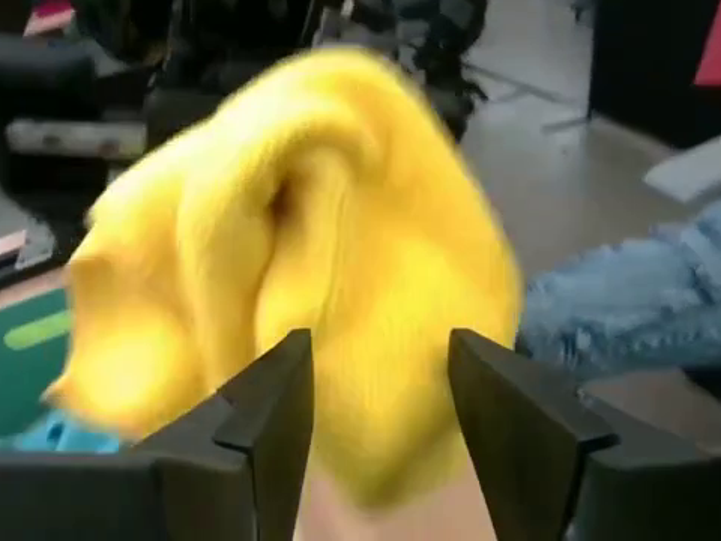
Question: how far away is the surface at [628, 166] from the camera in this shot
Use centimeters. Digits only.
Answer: 226.4

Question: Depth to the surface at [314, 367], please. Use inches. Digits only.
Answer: 4.3

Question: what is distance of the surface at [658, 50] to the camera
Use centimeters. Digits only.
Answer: 203.3

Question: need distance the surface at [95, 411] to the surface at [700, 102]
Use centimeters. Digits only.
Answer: 240.8

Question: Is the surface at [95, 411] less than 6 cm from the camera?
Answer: no

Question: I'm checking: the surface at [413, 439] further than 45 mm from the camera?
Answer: yes

